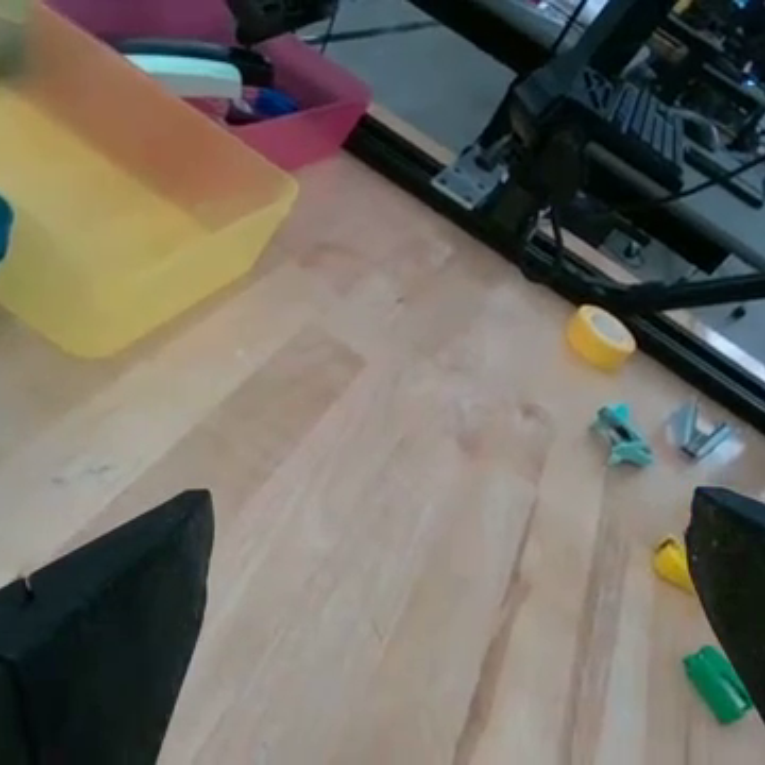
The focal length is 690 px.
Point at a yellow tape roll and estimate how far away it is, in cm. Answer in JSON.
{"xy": [598, 336], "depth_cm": 60.1}
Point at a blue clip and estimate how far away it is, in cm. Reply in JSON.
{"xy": [613, 426], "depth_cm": 52.5}
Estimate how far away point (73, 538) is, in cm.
28.3
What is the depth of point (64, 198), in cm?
43.8
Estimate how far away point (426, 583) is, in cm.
35.2
